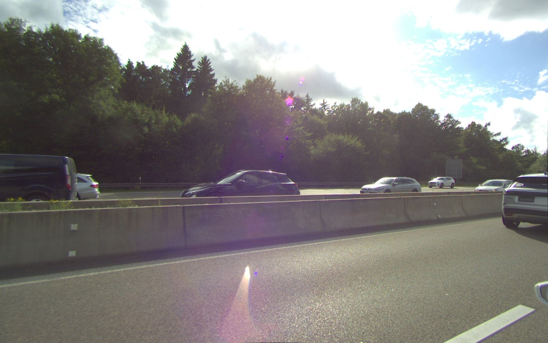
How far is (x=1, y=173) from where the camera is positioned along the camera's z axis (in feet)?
29.3

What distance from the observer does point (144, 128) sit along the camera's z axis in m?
29.7

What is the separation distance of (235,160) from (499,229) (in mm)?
30854

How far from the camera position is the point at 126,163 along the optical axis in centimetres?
2965

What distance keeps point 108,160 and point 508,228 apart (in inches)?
1259

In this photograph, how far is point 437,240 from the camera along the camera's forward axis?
6.46m

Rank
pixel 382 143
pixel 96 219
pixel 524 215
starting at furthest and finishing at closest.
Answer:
1. pixel 382 143
2. pixel 524 215
3. pixel 96 219

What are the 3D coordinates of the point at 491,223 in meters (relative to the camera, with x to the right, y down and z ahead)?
(5.98, 1.33, 7.82)

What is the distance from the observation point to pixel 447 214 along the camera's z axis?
33.3ft

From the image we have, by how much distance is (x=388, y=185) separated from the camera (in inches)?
722

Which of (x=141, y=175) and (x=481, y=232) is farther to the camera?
(x=141, y=175)

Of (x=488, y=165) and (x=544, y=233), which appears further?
(x=488, y=165)

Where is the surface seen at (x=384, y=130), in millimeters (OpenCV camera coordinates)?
(25668, -9849, 66572)

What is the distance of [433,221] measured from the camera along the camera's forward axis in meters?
9.25

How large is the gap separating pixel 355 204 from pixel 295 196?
1752 mm

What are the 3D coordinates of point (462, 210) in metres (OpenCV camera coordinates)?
(7.23, 1.38, 10.88)

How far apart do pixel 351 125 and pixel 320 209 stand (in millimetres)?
57846

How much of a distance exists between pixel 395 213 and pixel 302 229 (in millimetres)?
3700

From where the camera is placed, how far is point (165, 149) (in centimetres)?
3149

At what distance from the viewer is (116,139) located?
2969cm

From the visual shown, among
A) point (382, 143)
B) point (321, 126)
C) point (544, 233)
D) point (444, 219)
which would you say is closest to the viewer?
point (544, 233)

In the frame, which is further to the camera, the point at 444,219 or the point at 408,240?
the point at 444,219

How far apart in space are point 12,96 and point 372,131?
6029 centimetres
